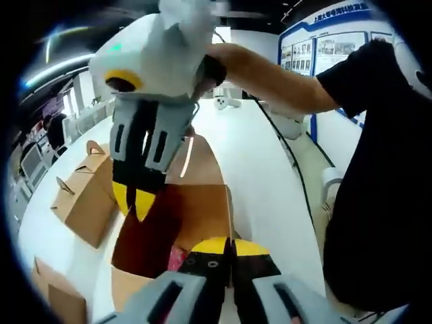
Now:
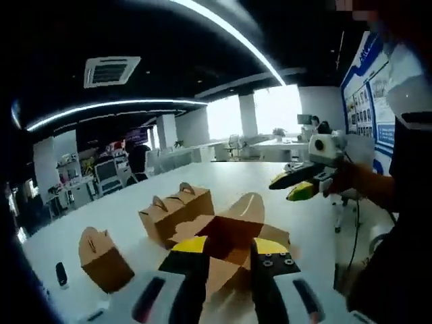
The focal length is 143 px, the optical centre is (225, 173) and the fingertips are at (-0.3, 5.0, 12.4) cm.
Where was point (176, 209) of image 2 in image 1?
[84, 185]
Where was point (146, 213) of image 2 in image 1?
[55, 207]
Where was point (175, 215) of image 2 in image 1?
[89, 196]
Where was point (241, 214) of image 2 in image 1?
[181, 175]
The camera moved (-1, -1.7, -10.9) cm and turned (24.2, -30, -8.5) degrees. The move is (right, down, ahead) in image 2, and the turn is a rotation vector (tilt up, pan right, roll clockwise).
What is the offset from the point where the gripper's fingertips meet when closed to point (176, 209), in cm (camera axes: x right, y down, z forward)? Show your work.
In image 1: (84, 185)
Lens distortion: too large to triangulate
Depth ≈ 31.6 cm
Right of the camera ≈ -11.7 cm
Down from the camera ≈ 8.5 cm
Offset = (right, down, depth) − fingertips = (-11.7, 8.5, 31.6) − (-0.3, 5.0, 12.4) = (-11.4, 3.5, 19.2) cm
Between the fingers? no
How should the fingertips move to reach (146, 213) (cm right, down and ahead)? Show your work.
In image 1: (55, 207)
Lens distortion: too large to triangulate
Depth ≈ 29.5 cm
Right of the camera ≈ -19.2 cm
Down from the camera ≈ 9.6 cm
Offset = (right, down, depth) − fingertips = (-19.2, 9.6, 29.5) − (-0.3, 5.0, 12.4) = (-18.9, 4.6, 17.1) cm
Between the fingers? no
